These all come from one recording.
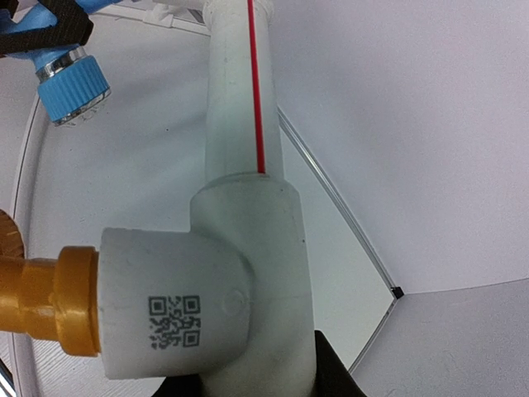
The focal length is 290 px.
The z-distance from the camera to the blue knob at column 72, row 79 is 113 mm.
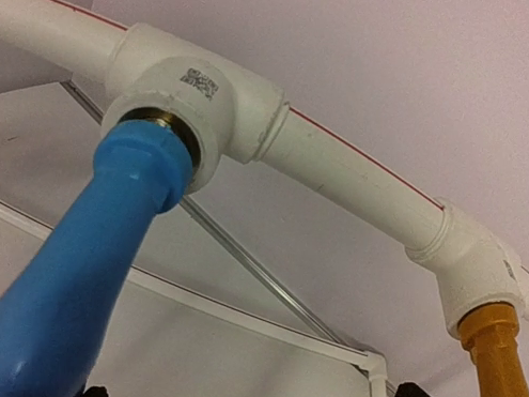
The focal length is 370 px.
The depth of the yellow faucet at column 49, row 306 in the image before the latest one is 46 mm.
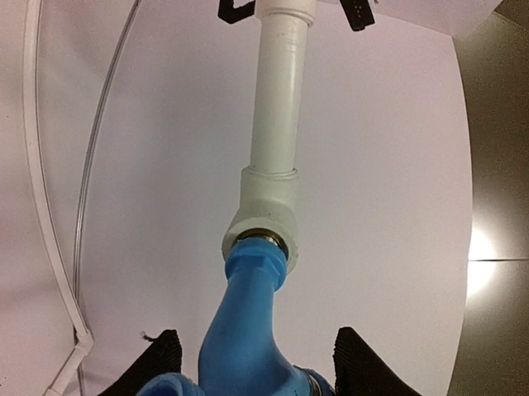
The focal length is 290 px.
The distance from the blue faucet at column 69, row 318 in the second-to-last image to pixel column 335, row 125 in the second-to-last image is 506 mm.
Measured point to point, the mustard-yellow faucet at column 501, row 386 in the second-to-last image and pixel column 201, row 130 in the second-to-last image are 144 mm apart.
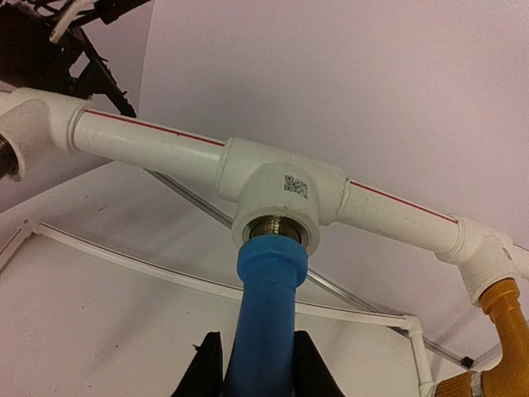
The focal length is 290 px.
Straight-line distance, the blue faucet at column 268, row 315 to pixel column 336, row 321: 527 mm.
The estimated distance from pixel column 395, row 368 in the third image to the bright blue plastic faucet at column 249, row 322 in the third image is 658 mm.
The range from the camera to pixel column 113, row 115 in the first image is 456 mm.
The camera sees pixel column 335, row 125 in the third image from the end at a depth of 529 mm.
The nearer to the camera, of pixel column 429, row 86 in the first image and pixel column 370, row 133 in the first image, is pixel column 429, row 86 in the first image.
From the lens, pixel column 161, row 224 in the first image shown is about 448 mm away.
